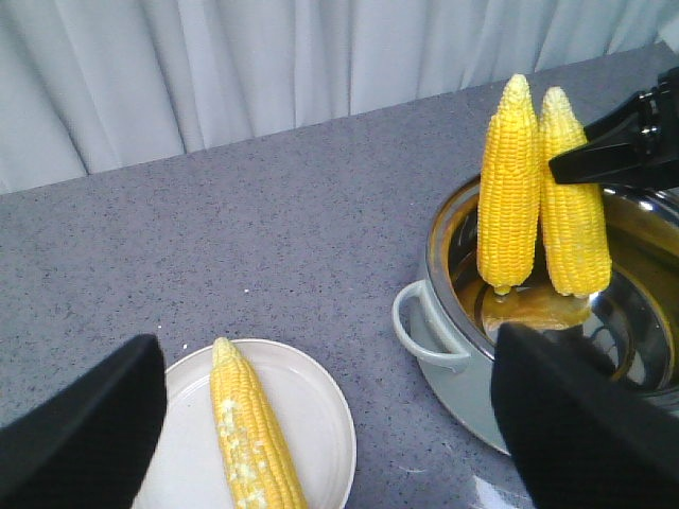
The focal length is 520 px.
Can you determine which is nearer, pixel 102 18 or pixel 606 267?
pixel 606 267

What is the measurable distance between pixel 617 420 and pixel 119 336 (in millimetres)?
520

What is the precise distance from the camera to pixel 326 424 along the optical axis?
1.473 ft

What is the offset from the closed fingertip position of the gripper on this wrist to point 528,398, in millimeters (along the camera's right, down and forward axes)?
(39, 2, -17)

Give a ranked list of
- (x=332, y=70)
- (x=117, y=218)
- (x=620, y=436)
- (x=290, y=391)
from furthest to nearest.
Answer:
(x=332, y=70) → (x=117, y=218) → (x=290, y=391) → (x=620, y=436)

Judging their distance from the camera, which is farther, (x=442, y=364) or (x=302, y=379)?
(x=302, y=379)

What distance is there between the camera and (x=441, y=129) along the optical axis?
73.6 cm

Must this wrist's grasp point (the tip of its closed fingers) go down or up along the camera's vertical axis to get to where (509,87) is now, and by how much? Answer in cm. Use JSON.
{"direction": "up", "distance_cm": 14.0}

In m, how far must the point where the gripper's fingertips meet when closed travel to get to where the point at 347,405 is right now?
0.343

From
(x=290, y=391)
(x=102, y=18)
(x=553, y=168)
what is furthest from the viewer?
(x=102, y=18)

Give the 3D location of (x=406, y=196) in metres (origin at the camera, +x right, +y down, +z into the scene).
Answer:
(0.099, -0.043, 0.648)

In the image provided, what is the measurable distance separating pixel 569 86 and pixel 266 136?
460 mm

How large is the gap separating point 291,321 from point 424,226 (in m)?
0.196

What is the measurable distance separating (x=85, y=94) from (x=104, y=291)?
236 mm

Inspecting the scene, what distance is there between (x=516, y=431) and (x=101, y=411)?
0.080m

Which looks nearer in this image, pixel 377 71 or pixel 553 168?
pixel 553 168

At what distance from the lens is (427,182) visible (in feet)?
2.176

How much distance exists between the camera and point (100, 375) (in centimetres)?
9.6

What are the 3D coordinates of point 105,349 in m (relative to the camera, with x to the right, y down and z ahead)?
(-0.216, 0.115, 0.519)

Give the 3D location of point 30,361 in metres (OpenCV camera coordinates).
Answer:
(-0.286, 0.125, 0.514)

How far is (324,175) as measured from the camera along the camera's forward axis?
682 mm

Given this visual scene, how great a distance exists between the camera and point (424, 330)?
0.418 meters

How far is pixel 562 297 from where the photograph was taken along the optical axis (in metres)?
0.477

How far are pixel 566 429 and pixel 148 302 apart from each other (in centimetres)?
51.9

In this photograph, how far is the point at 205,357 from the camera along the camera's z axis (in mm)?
484

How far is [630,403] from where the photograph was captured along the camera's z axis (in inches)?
3.30

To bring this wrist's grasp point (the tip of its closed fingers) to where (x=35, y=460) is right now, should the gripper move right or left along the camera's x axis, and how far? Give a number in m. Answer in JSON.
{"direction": "left", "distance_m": 0.039}
